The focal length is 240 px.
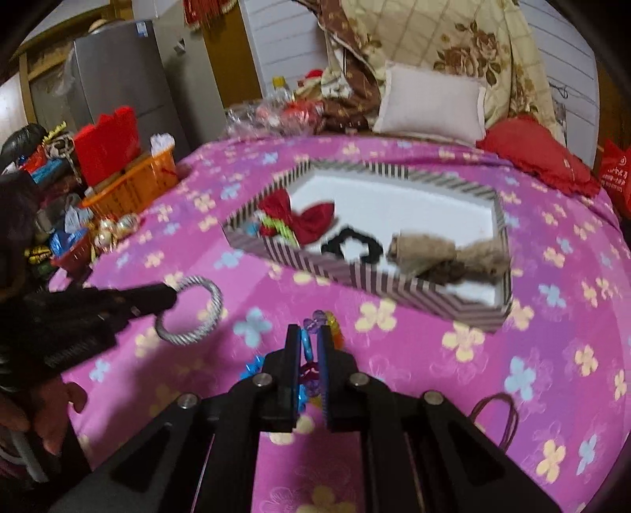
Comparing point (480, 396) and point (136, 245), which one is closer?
point (480, 396)

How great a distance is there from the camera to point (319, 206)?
0.985ft

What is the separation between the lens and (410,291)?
0.186 meters

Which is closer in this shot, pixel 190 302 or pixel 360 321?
pixel 360 321

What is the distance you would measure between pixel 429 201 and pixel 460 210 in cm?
5.0

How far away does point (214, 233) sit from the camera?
359 millimetres

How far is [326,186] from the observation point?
396 millimetres

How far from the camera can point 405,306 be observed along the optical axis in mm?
205

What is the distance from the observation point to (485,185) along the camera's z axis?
0.337 metres

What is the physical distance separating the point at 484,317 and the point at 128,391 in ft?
1.141

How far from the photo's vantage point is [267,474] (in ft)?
0.405

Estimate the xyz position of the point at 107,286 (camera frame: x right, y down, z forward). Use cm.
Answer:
(-35.3, 3.0, 32.6)

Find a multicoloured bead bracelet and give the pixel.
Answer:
(321, 318)

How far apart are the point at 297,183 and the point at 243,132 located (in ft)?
2.029

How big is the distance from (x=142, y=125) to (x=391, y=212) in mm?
1447

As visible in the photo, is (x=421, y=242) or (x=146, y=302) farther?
(x=421, y=242)

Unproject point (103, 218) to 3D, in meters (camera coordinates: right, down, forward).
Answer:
(-0.504, -0.129, 0.441)

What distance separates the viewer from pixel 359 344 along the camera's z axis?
0.189m
